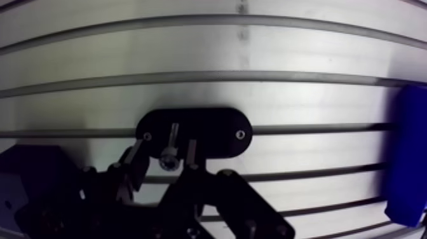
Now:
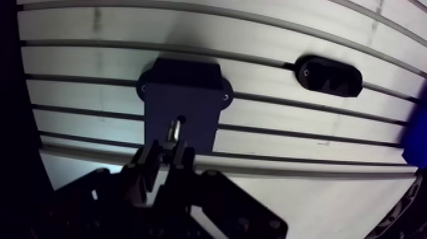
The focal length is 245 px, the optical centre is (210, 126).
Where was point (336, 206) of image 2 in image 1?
out of view
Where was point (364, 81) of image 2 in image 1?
[262, 124]
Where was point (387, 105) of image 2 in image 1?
[328, 150]
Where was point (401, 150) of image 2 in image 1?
[386, 203]
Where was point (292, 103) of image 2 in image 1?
[158, 180]
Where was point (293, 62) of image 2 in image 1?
[132, 126]
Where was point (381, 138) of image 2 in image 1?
[339, 199]
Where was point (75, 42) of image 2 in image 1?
out of view
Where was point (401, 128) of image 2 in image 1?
[371, 174]
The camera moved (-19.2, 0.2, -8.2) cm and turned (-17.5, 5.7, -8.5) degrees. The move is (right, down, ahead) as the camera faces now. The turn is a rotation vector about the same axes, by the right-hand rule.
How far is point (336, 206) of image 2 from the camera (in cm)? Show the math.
Same point in image 1: out of view, so can't triangulate
Estimated depth ≈ 44.7 cm
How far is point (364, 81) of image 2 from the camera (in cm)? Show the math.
Same point in image 1: (262, 124)
Lens distortion: too large to triangulate
Estimated depth ≈ 29.7 cm
